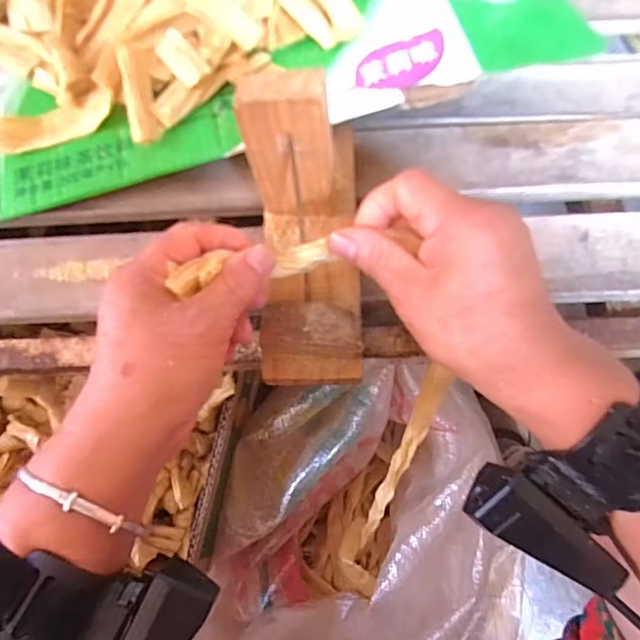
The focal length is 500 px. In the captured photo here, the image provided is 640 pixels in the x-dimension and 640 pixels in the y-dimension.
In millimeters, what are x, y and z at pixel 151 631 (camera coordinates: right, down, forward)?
(-73, 135, 214)

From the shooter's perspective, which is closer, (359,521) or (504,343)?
(504,343)

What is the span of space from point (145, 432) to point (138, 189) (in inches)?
7.78

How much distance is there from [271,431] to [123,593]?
0.231 m

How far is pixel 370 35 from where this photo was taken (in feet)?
1.130

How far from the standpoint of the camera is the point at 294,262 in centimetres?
27.3

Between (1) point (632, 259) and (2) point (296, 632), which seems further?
(2) point (296, 632)

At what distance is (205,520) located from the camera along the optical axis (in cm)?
40.6

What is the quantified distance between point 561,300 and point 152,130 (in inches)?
11.53

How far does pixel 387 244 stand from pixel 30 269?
25.5 centimetres

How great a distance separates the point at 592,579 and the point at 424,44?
32.4cm

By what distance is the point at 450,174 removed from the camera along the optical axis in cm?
35.4

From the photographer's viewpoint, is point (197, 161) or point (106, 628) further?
point (197, 161)

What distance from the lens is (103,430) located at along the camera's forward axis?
21.1 centimetres

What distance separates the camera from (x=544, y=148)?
0.363m

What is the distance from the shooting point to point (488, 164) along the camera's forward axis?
1.171ft

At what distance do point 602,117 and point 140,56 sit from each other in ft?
1.081

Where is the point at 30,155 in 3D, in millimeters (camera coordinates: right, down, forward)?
(-205, -116, 350)

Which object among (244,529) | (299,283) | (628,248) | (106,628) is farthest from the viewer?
(244,529)

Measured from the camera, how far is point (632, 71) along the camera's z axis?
386 mm

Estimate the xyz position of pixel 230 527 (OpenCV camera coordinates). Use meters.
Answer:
(-0.077, 0.180, 0.430)

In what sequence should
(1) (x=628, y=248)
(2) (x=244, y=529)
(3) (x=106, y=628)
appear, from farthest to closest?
(2) (x=244, y=529)
(1) (x=628, y=248)
(3) (x=106, y=628)

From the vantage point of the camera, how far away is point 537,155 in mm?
360
